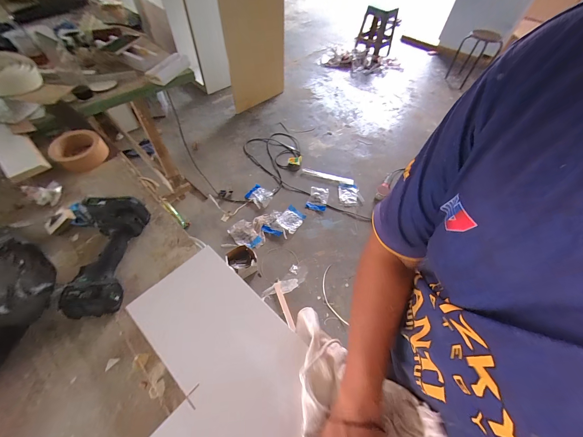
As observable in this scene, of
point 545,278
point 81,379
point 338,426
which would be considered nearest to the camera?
point 545,278

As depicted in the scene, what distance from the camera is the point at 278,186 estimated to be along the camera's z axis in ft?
5.838

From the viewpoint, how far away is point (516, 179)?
0.173 meters

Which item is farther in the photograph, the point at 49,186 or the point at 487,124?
the point at 49,186

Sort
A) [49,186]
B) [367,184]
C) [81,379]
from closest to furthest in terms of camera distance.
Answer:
[81,379]
[49,186]
[367,184]

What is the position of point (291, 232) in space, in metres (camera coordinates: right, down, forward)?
(0.001, 0.088, 1.553)

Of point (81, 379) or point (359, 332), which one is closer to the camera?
point (359, 332)

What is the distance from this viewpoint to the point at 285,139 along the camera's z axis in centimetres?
207.1

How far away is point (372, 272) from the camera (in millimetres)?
361

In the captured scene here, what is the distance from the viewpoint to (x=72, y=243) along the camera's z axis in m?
0.560

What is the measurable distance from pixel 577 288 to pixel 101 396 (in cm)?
60.0

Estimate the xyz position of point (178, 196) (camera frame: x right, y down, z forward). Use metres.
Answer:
(-0.744, -0.146, 1.631)

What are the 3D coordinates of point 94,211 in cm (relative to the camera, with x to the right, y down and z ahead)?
(-41.0, -1.5, 51.7)

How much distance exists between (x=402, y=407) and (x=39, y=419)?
0.562m

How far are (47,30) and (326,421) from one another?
184.0cm

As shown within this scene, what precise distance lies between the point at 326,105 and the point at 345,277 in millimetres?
1734

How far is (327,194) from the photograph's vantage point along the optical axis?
1.724 meters

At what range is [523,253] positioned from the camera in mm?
167

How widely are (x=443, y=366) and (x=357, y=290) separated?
136 mm

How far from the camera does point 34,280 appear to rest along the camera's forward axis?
16.17 inches

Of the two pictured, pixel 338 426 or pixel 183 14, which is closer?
pixel 338 426

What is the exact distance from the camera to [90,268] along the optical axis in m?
0.469

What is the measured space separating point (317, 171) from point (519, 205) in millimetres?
1722
